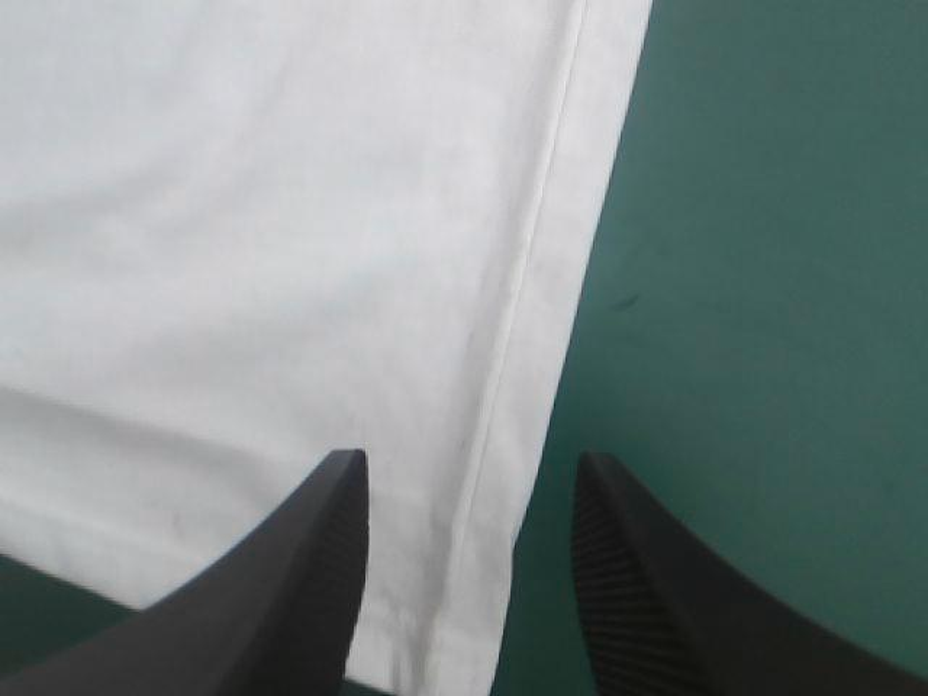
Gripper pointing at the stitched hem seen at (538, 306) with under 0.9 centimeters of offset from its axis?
No
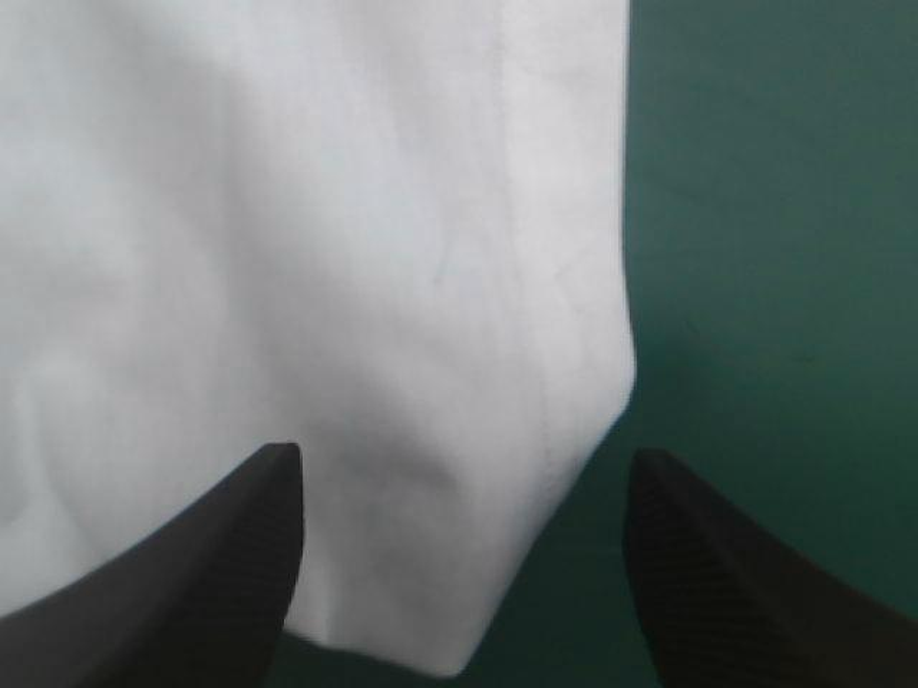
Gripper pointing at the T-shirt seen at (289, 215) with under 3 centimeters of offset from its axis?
No
